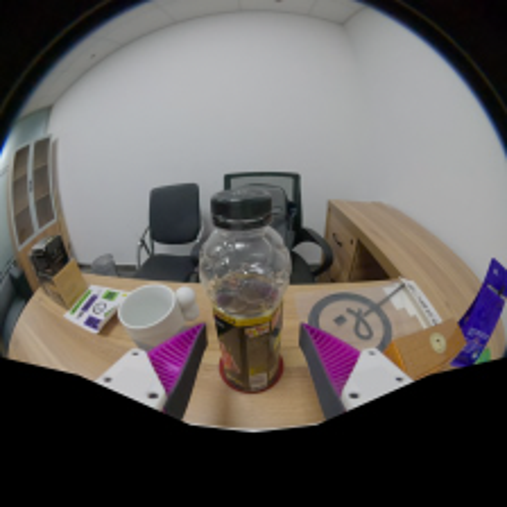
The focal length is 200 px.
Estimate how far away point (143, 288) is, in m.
0.261
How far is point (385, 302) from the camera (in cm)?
32.5
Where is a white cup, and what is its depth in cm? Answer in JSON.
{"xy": [148, 308], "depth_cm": 26.9}
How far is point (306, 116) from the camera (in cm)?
111.2
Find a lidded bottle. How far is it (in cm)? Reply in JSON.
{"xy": [245, 295], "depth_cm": 13.3}
